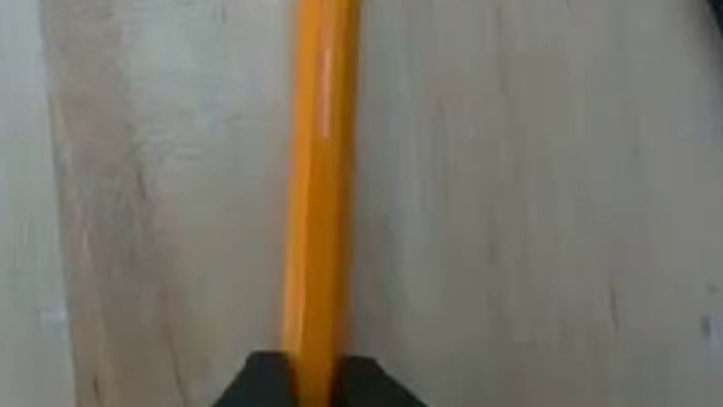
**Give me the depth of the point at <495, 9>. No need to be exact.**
Approximately 9 cm.

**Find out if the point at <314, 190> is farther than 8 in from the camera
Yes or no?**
No.

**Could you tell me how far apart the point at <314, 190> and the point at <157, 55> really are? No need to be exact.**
Approximately 2 cm.

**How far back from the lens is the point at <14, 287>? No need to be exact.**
Approximately 8 cm.

